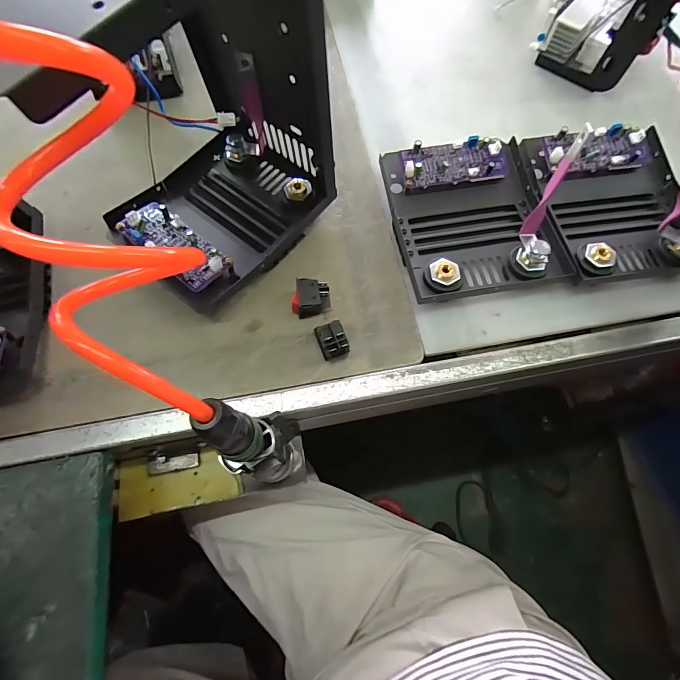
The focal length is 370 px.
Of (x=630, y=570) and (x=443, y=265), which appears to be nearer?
(x=443, y=265)

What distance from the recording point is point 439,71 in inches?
20.05

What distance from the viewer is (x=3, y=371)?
1.033 ft

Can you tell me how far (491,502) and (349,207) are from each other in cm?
92.0

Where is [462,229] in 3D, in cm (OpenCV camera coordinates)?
(13.1, -11.8, 39.4)

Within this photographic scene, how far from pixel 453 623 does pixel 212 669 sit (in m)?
0.48

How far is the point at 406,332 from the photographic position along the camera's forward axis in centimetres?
35.4

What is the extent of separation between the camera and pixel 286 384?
33.4 cm

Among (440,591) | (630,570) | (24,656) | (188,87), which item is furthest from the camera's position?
(630,570)

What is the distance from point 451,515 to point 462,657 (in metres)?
0.75

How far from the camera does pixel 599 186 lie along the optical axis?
1.497ft

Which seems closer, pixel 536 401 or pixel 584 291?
pixel 584 291

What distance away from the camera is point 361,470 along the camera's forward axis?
1.00 m

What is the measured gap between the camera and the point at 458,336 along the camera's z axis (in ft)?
1.17

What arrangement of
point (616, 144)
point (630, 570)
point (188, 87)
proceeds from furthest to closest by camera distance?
point (630, 570) → point (188, 87) → point (616, 144)

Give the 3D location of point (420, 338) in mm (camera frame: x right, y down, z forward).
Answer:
(77, -1, 352)

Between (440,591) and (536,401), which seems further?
(536,401)

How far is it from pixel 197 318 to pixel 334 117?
0.31m

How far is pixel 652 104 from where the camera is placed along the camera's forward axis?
0.48 m

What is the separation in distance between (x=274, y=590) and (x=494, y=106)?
64.1cm

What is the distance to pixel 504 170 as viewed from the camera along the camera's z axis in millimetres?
402

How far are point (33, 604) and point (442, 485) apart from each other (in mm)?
928

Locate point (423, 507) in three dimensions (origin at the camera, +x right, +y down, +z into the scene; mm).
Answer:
(225, 454, 998)
